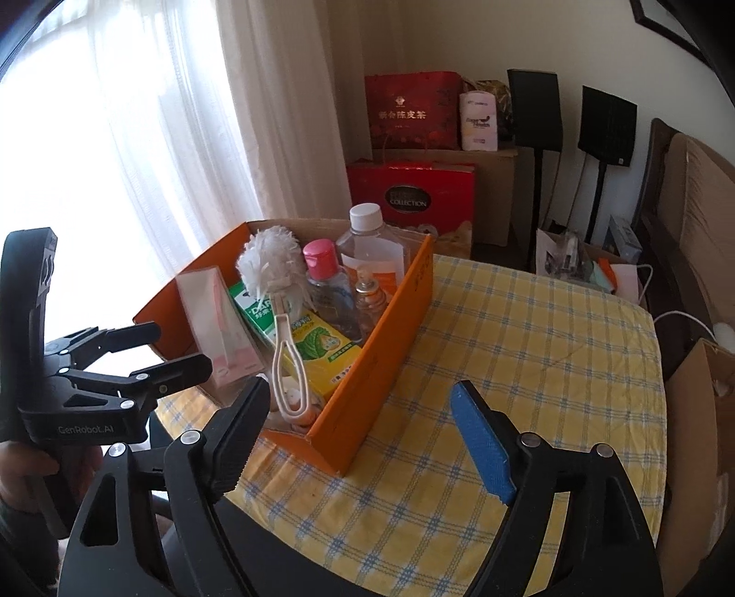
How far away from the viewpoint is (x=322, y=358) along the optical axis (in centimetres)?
24.1

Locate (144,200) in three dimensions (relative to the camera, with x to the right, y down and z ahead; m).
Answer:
(-0.370, -0.178, 0.354)

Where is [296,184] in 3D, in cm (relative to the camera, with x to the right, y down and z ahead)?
(-12.7, -24.1, 51.9)

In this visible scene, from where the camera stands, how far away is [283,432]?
151mm

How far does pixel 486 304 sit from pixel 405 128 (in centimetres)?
51.1

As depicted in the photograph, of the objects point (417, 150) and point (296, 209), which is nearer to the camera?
point (296, 209)

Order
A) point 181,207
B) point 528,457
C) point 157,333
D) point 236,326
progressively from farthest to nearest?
1. point 181,207
2. point 236,326
3. point 157,333
4. point 528,457

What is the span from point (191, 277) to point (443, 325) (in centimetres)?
32.7

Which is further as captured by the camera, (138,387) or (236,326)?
(236,326)

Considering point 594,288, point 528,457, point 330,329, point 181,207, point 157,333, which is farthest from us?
point 594,288

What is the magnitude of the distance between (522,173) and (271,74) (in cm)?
79.1

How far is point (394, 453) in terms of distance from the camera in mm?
215

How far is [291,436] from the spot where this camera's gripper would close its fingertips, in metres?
0.06

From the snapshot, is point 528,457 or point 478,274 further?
point 478,274

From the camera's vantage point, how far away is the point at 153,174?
34.7 centimetres

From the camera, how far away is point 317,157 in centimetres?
51.9

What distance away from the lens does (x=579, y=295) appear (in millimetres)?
305

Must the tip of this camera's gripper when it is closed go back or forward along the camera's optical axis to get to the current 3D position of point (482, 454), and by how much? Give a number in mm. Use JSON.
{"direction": "back", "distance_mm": 54}

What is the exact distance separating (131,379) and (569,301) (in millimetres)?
444

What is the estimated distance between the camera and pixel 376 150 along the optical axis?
2.184 feet

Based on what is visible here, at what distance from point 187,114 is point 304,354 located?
0.44 m

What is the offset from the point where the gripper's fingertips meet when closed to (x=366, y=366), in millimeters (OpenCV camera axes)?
(3, 6, 63)

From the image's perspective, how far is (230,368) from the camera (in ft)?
0.94

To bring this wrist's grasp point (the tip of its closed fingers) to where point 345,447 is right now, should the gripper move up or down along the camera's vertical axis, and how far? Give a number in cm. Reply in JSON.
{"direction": "down", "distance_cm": 7.0}

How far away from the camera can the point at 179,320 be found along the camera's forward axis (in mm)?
329

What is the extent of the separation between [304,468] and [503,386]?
20.1 centimetres

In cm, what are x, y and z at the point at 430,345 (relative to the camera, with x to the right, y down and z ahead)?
(7.5, 4.3, 29.6)
